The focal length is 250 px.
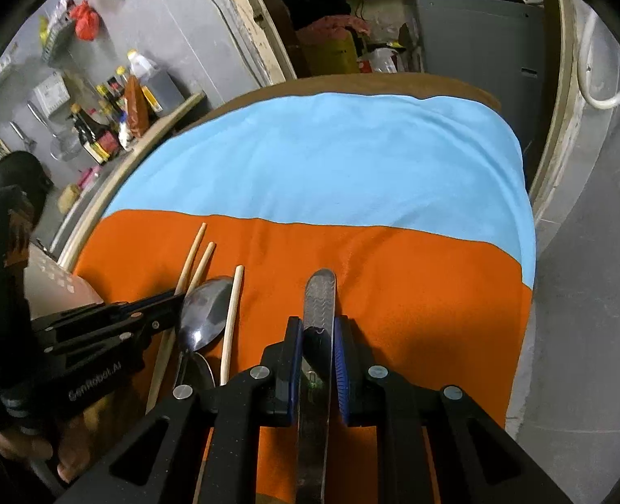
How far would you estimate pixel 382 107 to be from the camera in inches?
7.13

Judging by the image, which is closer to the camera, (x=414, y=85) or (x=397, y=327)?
(x=397, y=327)

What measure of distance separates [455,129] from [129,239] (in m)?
0.322

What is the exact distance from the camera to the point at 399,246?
128mm

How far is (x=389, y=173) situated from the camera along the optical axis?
15.0 cm

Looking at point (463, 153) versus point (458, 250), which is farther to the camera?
point (463, 153)

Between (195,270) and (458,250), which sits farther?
(195,270)

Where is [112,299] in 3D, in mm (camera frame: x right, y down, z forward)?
(-199, 46, 191)

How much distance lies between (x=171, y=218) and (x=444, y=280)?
22.6 centimetres

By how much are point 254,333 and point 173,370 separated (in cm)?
6.5

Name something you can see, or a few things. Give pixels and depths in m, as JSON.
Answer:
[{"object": "metal handle", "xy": [319, 298], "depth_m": 0.126}, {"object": "blue cloth", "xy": [332, 160], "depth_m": 0.170}]

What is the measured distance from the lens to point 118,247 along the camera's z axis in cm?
22.5

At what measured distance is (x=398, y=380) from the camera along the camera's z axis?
72 mm

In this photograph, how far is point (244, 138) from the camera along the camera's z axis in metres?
0.223

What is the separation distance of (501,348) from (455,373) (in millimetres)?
31

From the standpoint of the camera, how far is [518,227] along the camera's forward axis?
120mm

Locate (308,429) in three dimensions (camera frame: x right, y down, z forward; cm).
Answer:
(-0.1, 8.0, 9.3)

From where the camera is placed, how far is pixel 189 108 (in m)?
0.542
